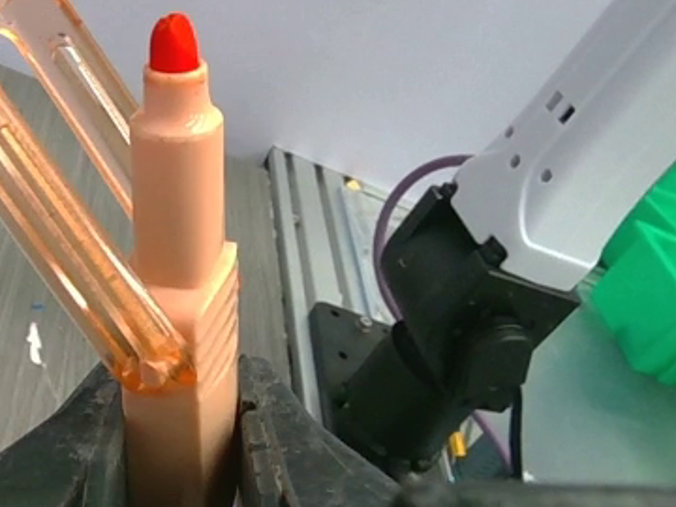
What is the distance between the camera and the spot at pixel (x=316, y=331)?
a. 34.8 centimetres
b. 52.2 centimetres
b

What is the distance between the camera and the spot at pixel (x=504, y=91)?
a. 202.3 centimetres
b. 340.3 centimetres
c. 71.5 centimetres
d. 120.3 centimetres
c

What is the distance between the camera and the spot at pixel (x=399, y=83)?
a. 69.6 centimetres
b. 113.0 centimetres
a

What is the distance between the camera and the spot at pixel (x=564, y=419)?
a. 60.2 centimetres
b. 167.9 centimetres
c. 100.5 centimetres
a

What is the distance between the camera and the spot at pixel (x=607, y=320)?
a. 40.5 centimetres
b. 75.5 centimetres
b

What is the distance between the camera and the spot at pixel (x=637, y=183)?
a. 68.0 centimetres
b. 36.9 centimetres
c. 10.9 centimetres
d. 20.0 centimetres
b

